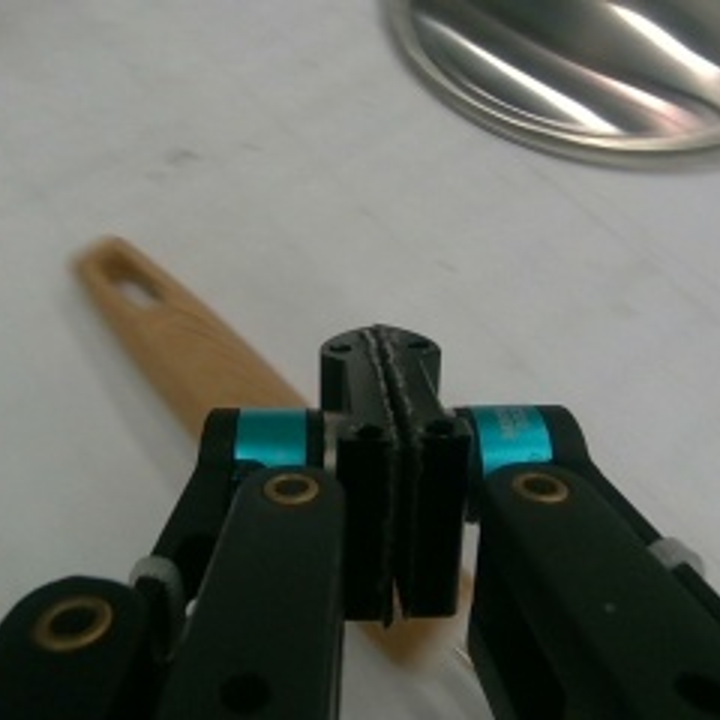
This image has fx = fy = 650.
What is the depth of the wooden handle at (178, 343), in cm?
15.7
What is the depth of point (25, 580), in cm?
13.3
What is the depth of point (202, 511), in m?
0.076
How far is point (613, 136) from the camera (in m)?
0.182
